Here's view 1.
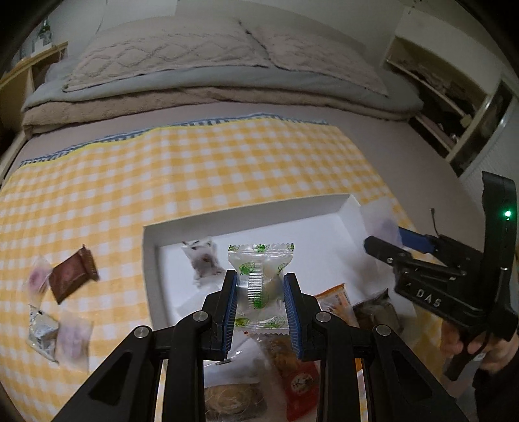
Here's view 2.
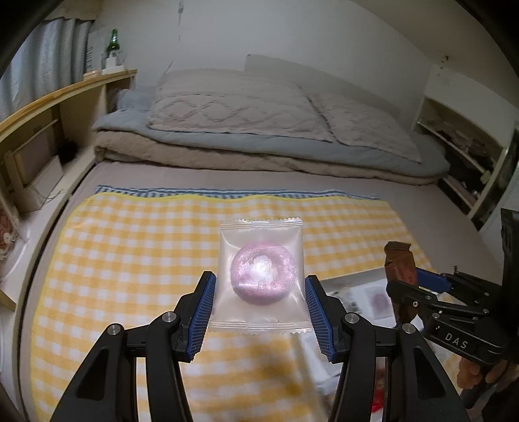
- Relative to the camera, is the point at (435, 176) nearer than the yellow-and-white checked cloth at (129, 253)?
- No.
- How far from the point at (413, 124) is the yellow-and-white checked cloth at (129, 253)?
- Approximately 234 cm.
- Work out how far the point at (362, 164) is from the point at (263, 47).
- Approximately 84 cm.
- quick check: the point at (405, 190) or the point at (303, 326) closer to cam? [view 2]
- The point at (303, 326).
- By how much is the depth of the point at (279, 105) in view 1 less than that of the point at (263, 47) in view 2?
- 18 cm.
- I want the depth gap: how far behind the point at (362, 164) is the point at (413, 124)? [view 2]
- Approximately 57 cm.
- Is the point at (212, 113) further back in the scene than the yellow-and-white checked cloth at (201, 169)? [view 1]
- Yes.
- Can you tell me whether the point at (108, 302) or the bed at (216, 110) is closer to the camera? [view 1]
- The point at (108, 302).
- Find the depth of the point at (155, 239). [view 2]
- Approximately 40 cm.
